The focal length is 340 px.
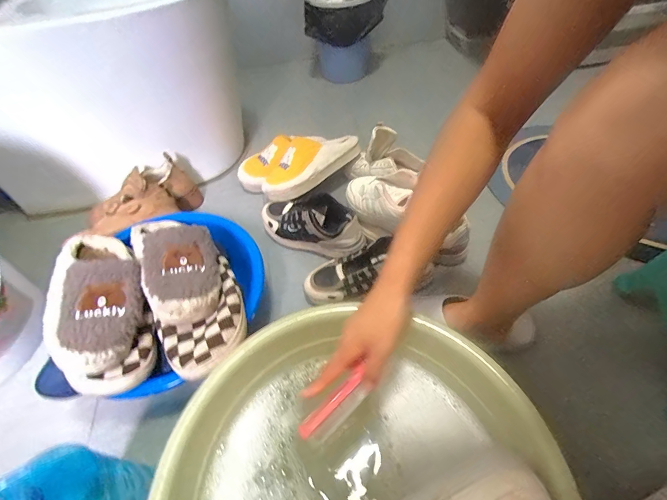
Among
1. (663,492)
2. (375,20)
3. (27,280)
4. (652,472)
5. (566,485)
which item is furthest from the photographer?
(375,20)

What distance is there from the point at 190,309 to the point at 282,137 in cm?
50.1

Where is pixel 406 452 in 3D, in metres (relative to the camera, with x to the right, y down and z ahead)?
(0.089, 0.245, 0.410)

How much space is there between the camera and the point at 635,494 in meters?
0.448

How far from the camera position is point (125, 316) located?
472 mm

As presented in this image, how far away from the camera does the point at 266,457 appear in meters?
0.417

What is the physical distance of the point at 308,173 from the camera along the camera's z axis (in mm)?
736

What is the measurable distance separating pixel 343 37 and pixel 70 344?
3.318 feet

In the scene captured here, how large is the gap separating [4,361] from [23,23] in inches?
22.61

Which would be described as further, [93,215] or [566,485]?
[93,215]

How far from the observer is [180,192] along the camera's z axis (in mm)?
766

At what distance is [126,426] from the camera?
52.6 centimetres

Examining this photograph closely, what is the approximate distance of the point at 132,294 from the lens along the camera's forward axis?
46.5 centimetres

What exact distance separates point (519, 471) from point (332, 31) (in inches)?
42.80

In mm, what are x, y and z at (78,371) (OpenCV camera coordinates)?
(-326, 155, 433)

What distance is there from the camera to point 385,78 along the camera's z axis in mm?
1525

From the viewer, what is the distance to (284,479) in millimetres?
402

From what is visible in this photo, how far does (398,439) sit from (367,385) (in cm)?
12.0

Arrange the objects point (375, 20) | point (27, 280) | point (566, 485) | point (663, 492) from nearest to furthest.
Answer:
point (566, 485)
point (663, 492)
point (27, 280)
point (375, 20)

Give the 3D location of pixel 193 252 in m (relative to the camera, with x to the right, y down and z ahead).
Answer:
(-0.213, 0.004, 0.516)

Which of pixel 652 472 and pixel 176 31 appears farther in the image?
pixel 176 31

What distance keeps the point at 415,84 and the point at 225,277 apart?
1503mm

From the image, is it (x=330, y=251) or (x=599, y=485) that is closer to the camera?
(x=599, y=485)
